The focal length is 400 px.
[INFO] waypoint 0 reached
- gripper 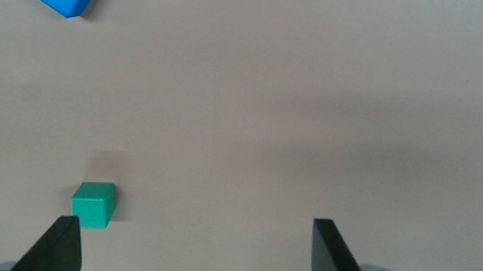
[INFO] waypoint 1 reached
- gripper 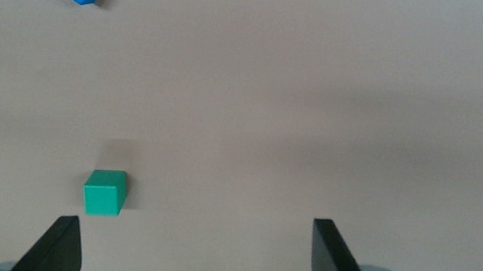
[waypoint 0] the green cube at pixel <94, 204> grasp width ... 6.6 centimeters
